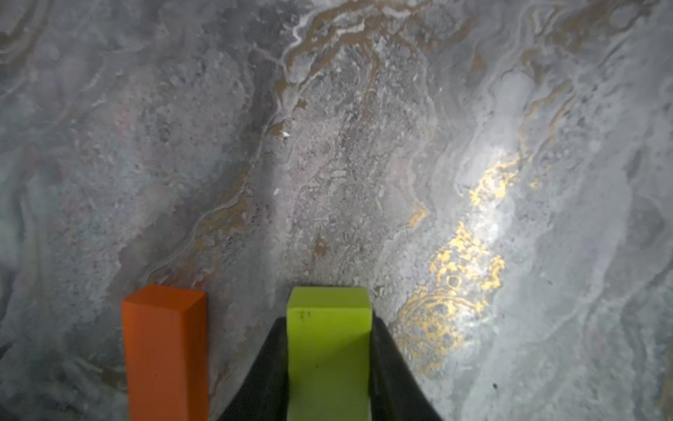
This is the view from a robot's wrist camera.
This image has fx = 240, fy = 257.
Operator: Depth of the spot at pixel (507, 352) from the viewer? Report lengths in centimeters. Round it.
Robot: 9 cm
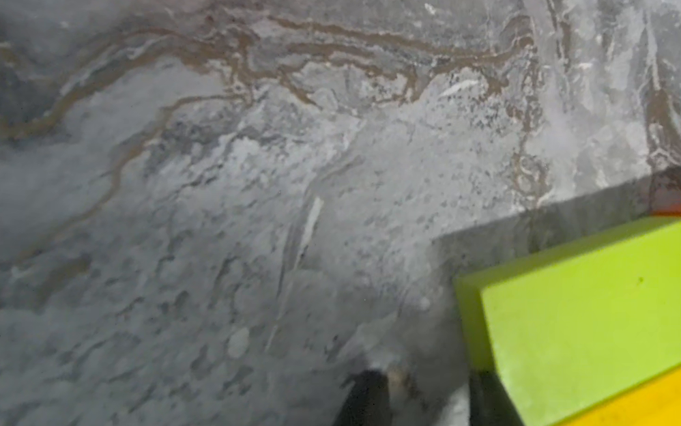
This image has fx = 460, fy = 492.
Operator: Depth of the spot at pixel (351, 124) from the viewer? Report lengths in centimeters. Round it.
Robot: 10 cm
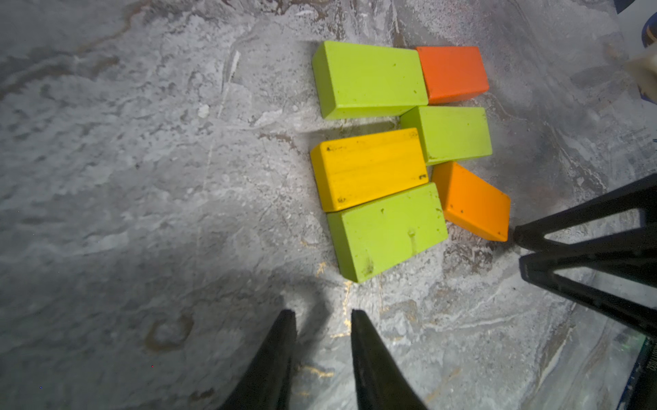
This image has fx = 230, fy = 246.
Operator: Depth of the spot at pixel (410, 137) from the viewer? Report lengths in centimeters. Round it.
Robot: 11 cm
